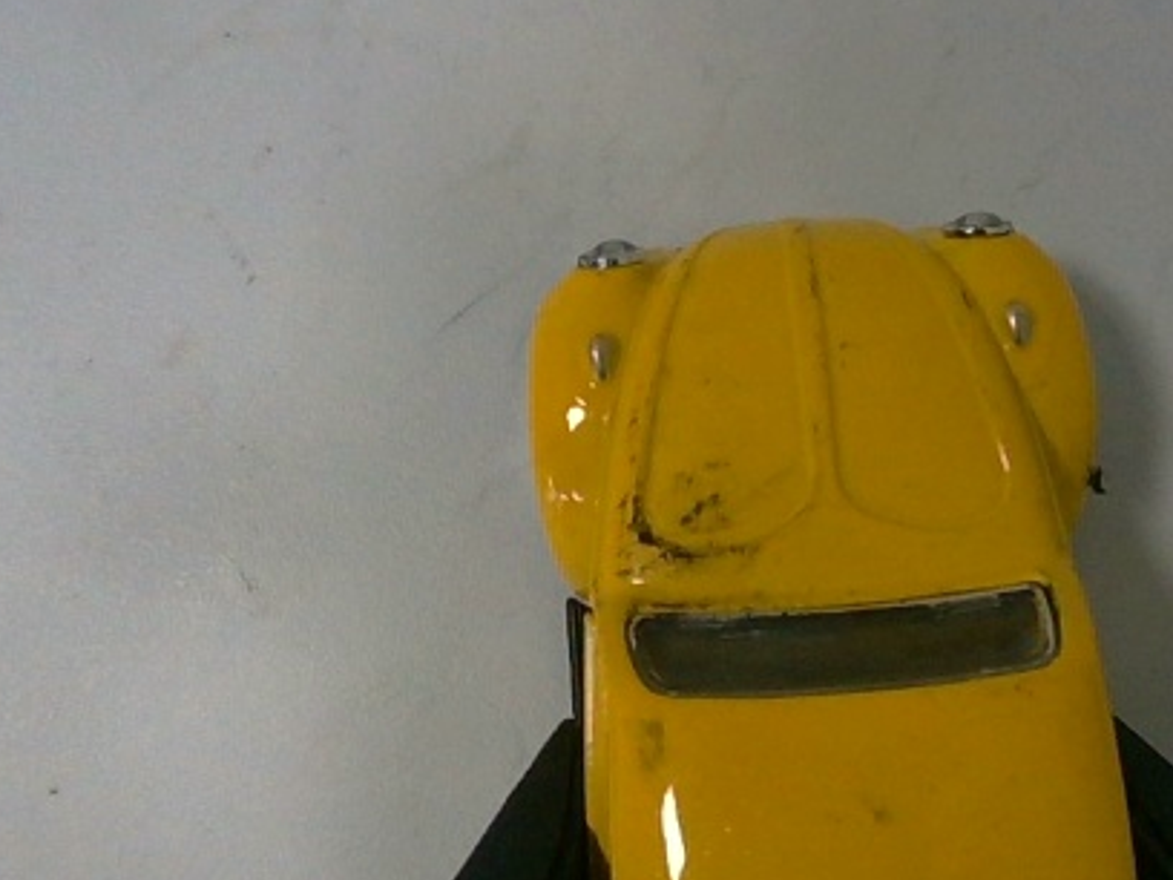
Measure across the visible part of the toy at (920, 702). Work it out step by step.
Real size: about 3.6 cm
Edge pixels: (583, 728), (1105, 689)
Size in pixels = sqrt((1105 - 583)^2 + (728 - 689)^2) = 523 px
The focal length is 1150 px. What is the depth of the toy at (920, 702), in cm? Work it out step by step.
Depth = focal length * real size / size in pixels = 1150 * 3.6 / 523 = 7.9 cm
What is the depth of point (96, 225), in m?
0.12
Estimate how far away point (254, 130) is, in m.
0.12
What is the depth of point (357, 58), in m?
0.12
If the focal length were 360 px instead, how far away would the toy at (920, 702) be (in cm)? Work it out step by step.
Depth = focal length * real size / size in pixels = 360 * 3.6 / 523 = 2.5 cm
